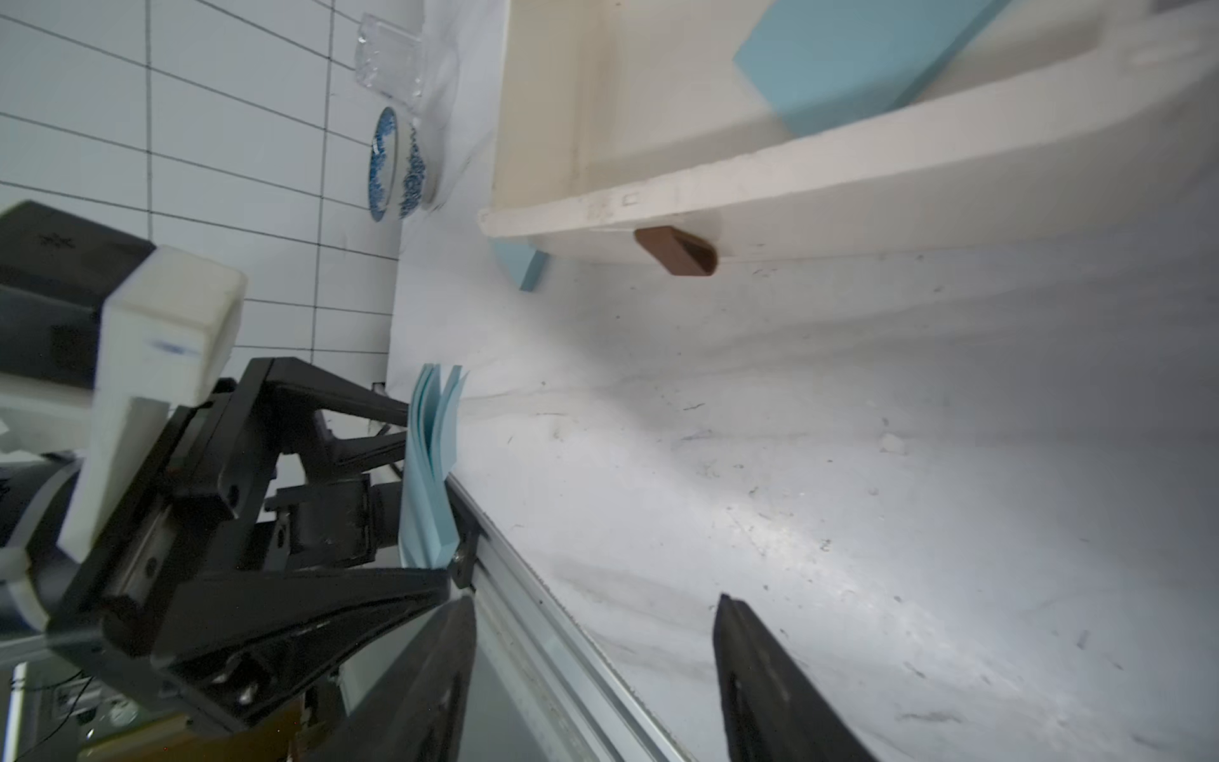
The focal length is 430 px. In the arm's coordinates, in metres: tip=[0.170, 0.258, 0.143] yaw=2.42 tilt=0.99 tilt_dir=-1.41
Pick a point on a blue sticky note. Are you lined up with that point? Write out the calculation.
Blue sticky note: at (840, 61)
Where the gripper would land, going straight down: (828, 535)
Offset right in the image ≈ 0.021 m
Offset up in the image ≈ 0.173 m
Image right, in the arm's axes = (cos(yaw), sin(yaw)) = (cos(2.42), sin(2.42)) = (-0.751, 0.661)
Image up, in the arm's axes = (-sin(yaw), cos(yaw)) = (-0.661, -0.751)
Move = offset right · image right + offset up · image up = 0.021 · (-0.751, 0.661) + 0.173 · (-0.661, -0.751) = (-0.130, -0.116) m
Goal = tip + move = (0.170, 0.258) + (-0.130, -0.116) = (0.040, 0.142) m
Length of the move = √((-0.130)² + (-0.116)²) = 0.174 m
Lined up (within 0.02 m)? 0.174 ≥ 0.02, so no
